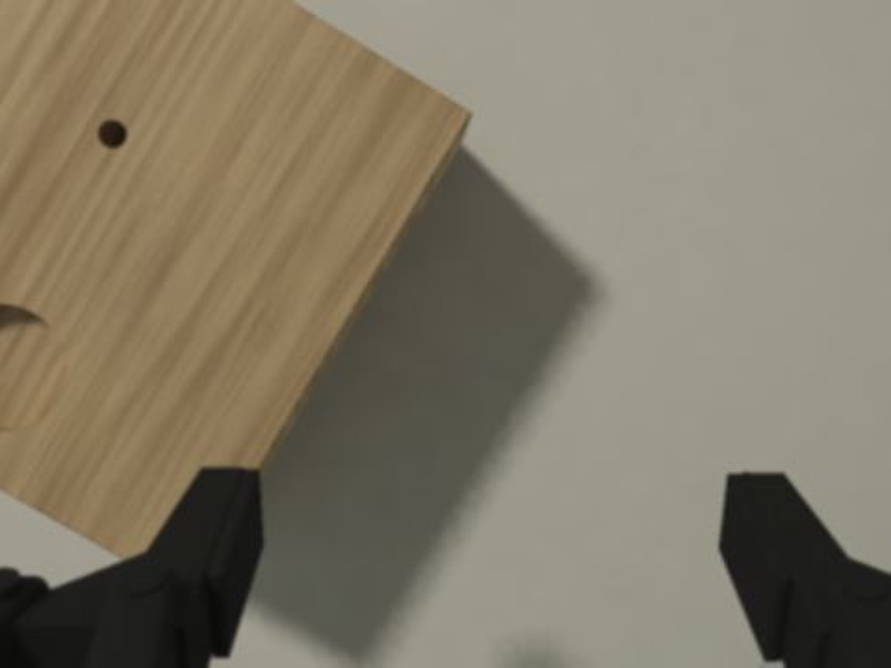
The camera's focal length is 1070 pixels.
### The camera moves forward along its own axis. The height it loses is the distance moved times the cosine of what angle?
~4°

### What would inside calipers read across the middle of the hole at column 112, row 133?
~0.005m

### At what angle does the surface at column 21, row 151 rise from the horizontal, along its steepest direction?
~0°

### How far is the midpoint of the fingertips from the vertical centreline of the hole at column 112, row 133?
~0.080m

